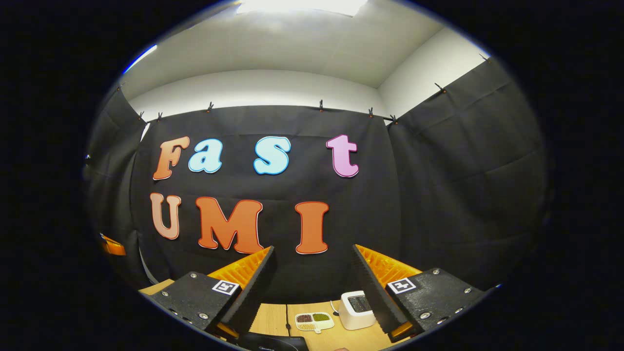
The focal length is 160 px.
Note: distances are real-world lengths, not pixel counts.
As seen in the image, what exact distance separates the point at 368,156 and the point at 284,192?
0.492 m

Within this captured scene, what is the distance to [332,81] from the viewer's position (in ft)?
6.006

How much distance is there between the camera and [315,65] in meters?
1.682

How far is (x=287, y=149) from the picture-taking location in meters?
0.718

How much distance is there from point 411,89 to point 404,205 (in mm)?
1586

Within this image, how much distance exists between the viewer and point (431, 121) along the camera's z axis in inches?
23.83

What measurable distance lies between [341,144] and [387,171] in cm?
31.1

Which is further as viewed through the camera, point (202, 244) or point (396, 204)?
point (396, 204)

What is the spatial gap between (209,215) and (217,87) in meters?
1.893

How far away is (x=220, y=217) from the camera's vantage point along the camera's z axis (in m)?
0.580

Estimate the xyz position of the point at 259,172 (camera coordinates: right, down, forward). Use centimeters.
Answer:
(-23.2, -3.3, 66.1)

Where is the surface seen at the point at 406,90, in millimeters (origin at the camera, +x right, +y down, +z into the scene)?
(1152, -1225, 1365)

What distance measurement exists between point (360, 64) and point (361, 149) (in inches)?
73.57

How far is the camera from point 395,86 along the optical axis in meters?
1.562

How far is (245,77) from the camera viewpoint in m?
1.525

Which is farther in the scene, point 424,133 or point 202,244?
point 424,133

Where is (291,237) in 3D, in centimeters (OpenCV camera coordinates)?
(-9.2, 28.9, 64.0)

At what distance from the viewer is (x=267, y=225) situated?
621mm

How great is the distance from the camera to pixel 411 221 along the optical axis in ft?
2.339

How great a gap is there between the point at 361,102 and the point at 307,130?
63.29 inches
